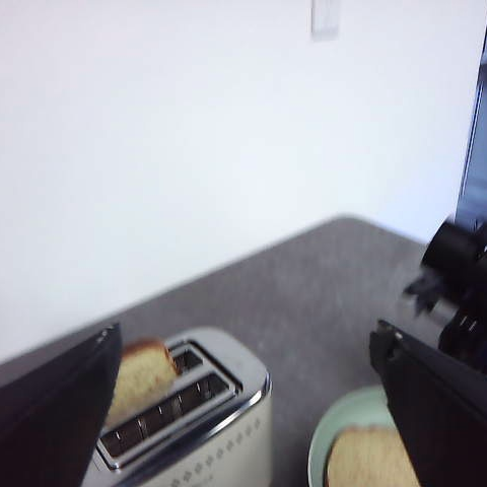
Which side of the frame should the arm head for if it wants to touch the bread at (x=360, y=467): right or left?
Right.
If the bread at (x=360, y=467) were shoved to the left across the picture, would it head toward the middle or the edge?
The middle.
